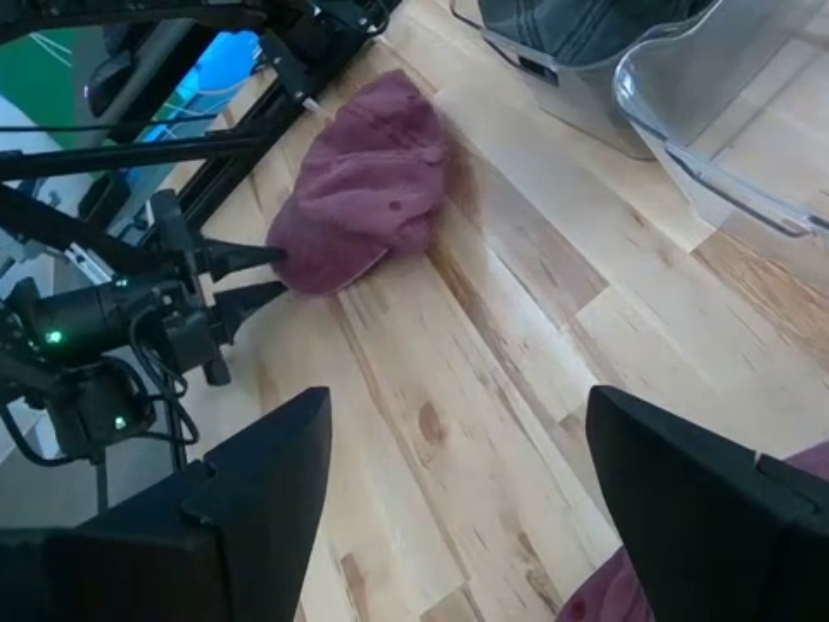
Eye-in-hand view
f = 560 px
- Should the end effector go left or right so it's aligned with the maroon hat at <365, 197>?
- left
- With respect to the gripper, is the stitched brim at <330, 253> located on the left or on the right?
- left
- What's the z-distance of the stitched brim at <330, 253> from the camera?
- 48.1 cm
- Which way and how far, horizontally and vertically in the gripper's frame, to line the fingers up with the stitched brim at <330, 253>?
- 8.5 cm left; 6.6 cm down
